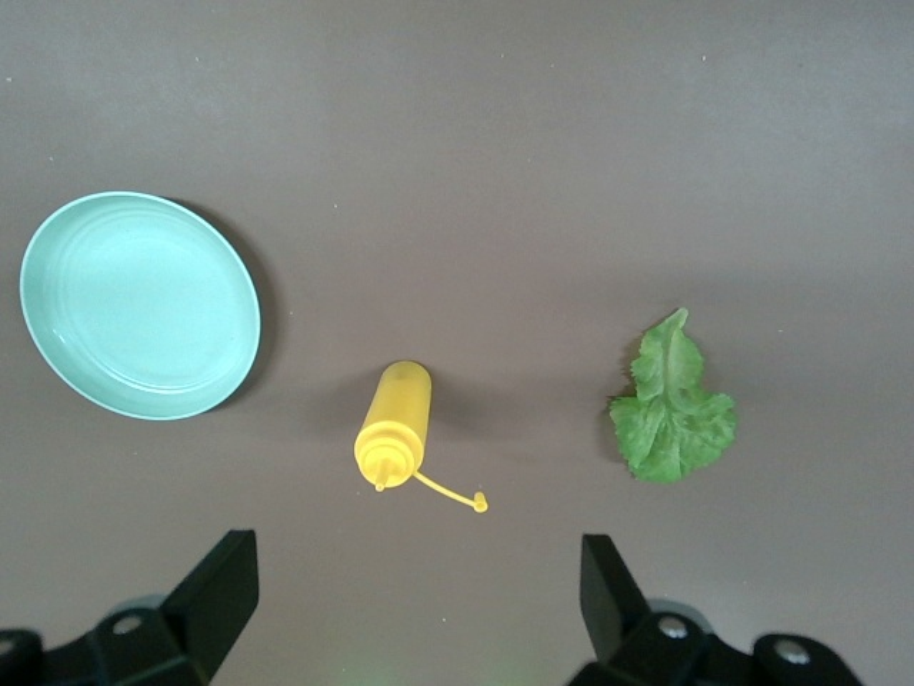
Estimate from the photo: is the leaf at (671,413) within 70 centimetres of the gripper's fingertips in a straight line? yep
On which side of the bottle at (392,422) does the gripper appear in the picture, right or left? right
